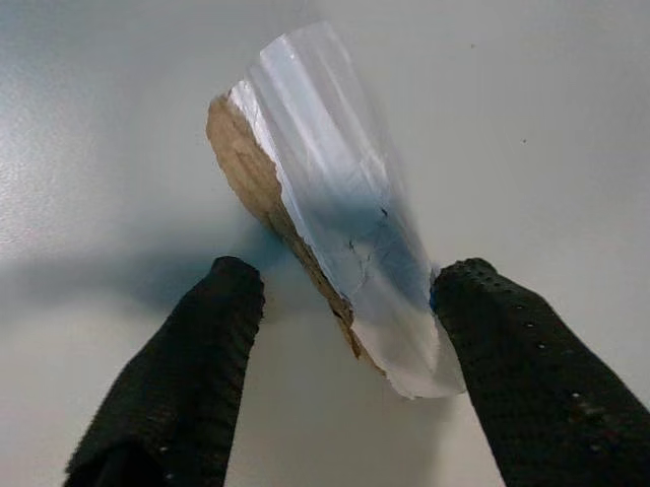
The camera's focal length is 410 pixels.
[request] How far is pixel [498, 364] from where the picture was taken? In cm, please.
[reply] 6.9 centimeters
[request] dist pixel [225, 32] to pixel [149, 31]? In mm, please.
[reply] 17 millimeters
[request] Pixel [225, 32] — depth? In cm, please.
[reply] 9.6 centimeters
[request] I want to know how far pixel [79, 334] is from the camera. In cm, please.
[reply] 8.9 centimeters
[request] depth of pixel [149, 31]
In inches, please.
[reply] 3.6 inches
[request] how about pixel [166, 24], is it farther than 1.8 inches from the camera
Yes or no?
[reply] yes
